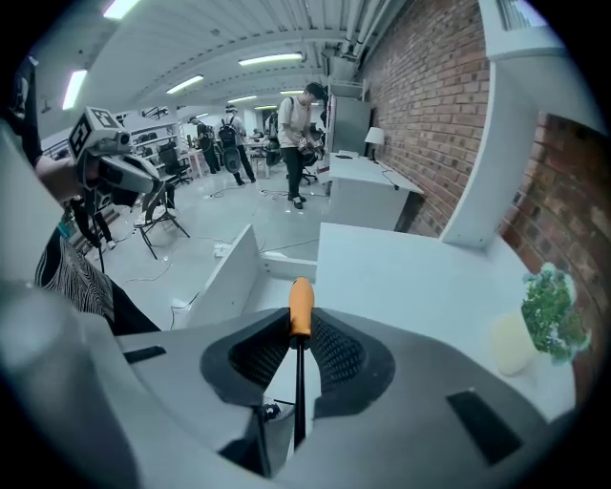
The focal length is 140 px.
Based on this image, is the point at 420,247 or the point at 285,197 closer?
the point at 420,247

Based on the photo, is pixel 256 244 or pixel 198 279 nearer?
pixel 256 244

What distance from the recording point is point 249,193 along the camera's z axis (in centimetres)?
243.0

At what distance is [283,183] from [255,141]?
4.030 feet

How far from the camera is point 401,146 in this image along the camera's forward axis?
38.73 inches

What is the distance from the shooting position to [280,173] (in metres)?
3.362

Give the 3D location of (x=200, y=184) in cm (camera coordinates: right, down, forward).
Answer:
(-256.9, -140.3, 305.0)

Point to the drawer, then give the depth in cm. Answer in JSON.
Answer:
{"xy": [229, 277], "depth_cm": 31.3}

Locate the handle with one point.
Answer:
(301, 304)

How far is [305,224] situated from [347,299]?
59.42 inches

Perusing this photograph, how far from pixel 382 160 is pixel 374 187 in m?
0.989

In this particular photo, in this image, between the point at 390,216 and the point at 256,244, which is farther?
the point at 390,216

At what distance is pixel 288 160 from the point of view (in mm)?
1706

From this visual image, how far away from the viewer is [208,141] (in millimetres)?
3212

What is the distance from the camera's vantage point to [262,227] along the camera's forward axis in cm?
165.2

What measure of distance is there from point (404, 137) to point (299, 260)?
1373mm

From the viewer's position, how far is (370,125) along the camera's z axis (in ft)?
5.382

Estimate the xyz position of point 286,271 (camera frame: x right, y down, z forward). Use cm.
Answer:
(-5.0, 10.0, 45.7)

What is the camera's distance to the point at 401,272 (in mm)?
250
